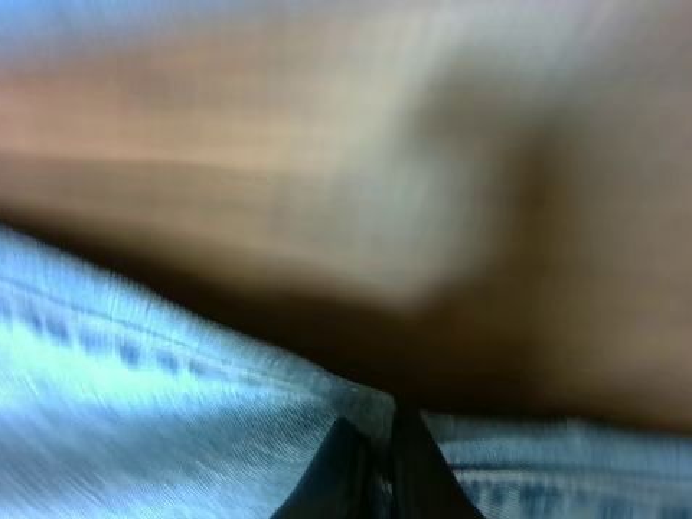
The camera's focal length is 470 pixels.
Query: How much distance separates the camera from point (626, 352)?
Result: 0.096 m
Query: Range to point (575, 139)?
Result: 0.088 m
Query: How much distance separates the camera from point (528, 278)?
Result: 0.097 m
